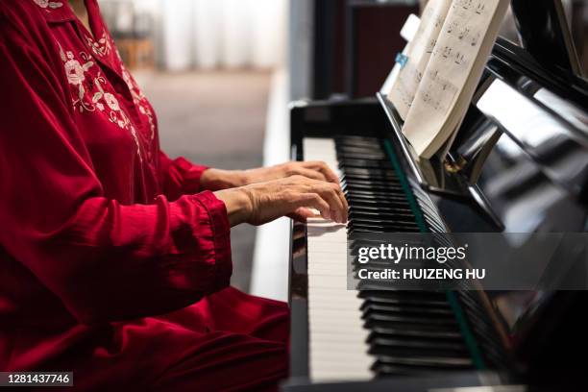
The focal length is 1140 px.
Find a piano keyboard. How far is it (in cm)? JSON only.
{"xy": [370, 309], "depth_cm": 283.1}
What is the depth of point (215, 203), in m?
3.029
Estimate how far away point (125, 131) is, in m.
3.103
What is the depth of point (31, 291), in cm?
296.0
